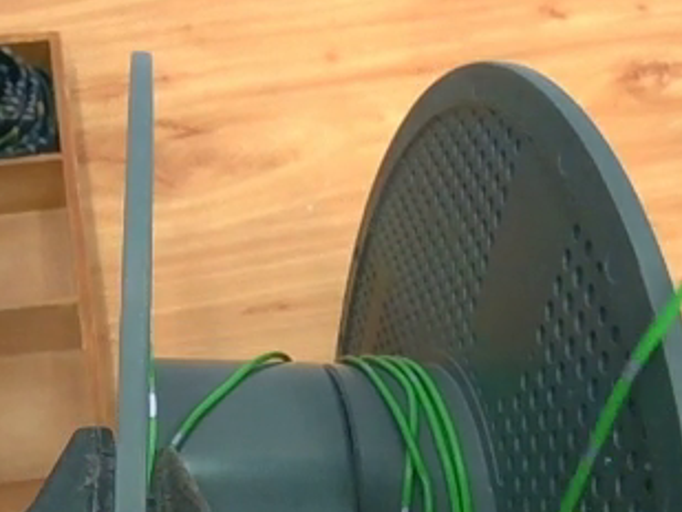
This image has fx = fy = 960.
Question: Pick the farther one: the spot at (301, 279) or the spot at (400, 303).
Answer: The spot at (301, 279).

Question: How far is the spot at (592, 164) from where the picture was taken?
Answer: About 14.5 centimeters.

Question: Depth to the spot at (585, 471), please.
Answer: About 13.6 centimeters.

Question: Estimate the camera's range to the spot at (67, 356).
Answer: About 46.3 centimeters.

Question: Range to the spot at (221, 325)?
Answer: About 49.3 centimeters.

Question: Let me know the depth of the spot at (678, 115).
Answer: About 62.5 centimeters.

